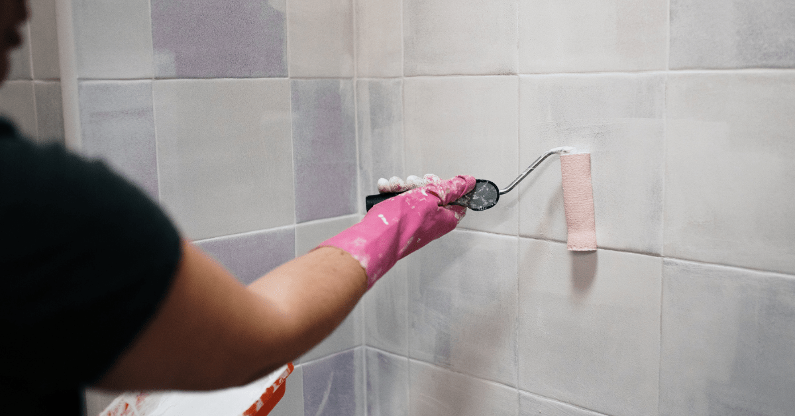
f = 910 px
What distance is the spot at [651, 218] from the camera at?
100.2 cm

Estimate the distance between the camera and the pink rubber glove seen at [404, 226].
92.5 cm

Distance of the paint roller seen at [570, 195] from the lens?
103.4 cm

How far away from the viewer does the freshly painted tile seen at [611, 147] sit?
101.9 cm

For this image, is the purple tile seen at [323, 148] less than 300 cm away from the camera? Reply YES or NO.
YES

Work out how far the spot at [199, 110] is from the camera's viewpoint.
110.6 cm

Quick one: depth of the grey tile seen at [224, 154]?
113.4 cm

